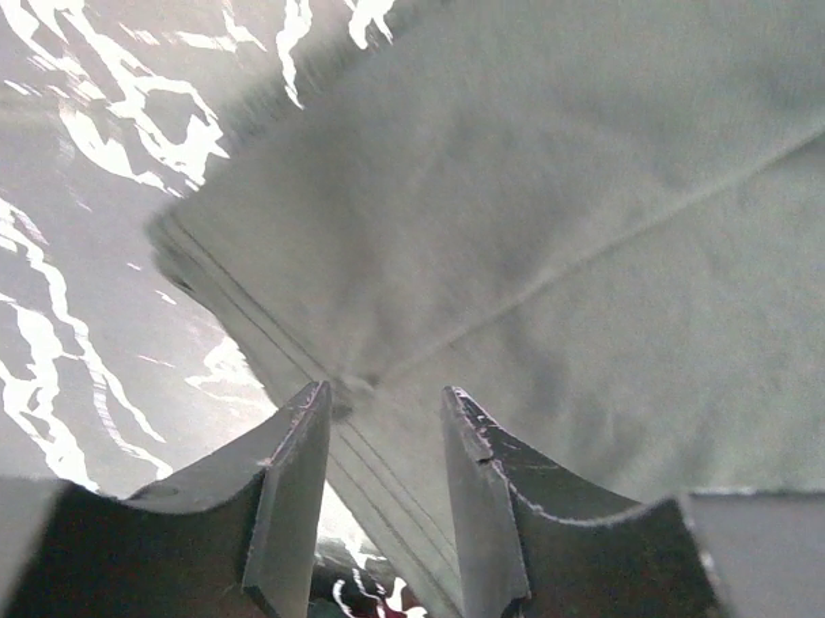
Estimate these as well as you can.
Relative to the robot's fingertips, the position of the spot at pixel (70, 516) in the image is lower.
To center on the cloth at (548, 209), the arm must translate right.
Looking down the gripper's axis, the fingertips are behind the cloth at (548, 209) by 3 in.
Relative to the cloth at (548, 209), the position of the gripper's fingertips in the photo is lower.
